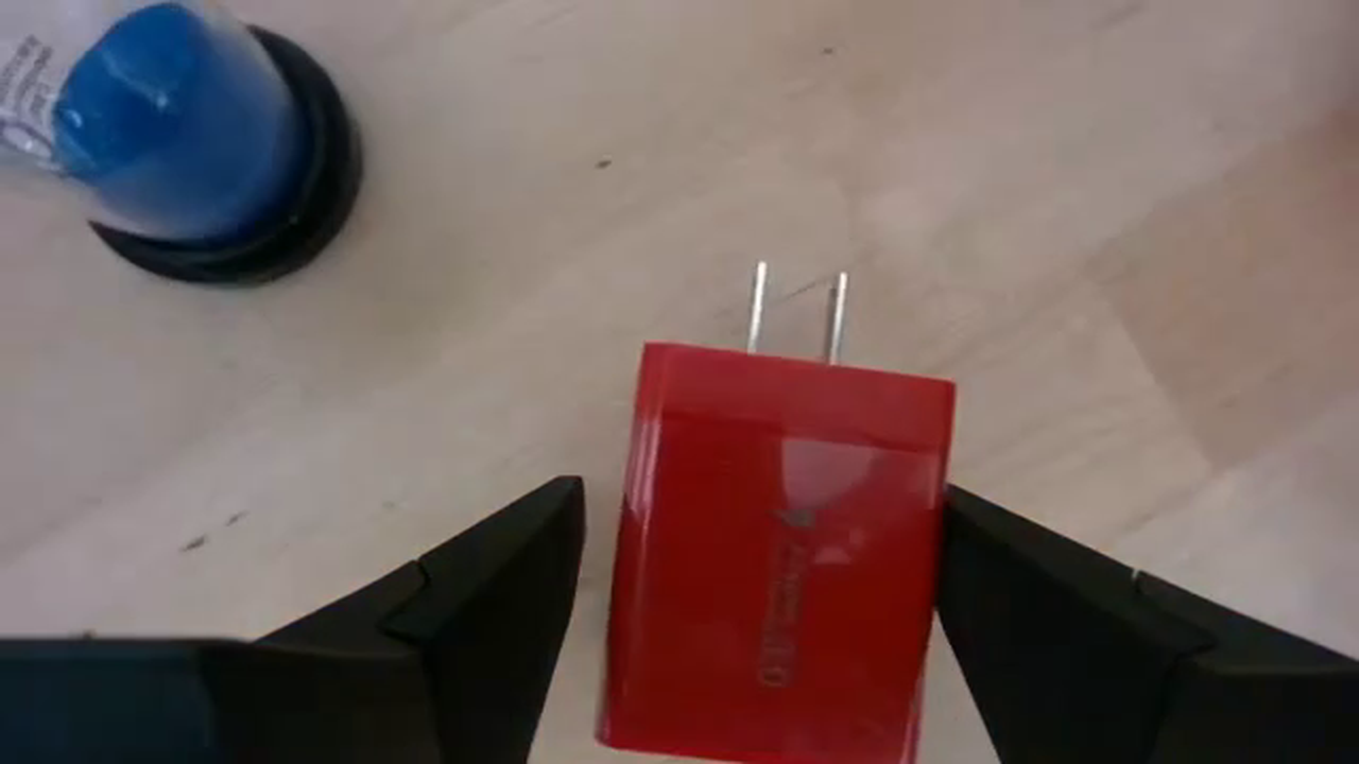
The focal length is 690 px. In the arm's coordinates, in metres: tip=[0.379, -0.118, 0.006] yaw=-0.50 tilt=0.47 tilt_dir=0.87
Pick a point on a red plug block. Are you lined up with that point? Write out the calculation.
Red plug block: at (776, 563)
Spot straight below the gripper: (749, 508)
Error right in the image ~ 0.000 m
Error up in the image ~ -0.007 m
Image right, in the arm's axes = (cos(yaw), sin(yaw)) = (cos(-0.50), sin(-0.50)) = (0.878, -0.479)
Image up, in the arm's axes = (-sin(yaw), cos(yaw)) = (0.479, 0.878)
Move = error right * image right + error up * image up = 0.000 * (0.878, -0.479) + (-0.007) * (0.479, 0.878) = (-0.003, -0.006) m
New position = tip + move = (0.379, -0.118) + (-0.003, -0.006) = (0.376, -0.124) m
Length of the move = sqrt((-0.003)**2 + (-0.006)**2) = 0.007 m
Lined up (within 0.02 m)? 0.007 < 0.02, so yes
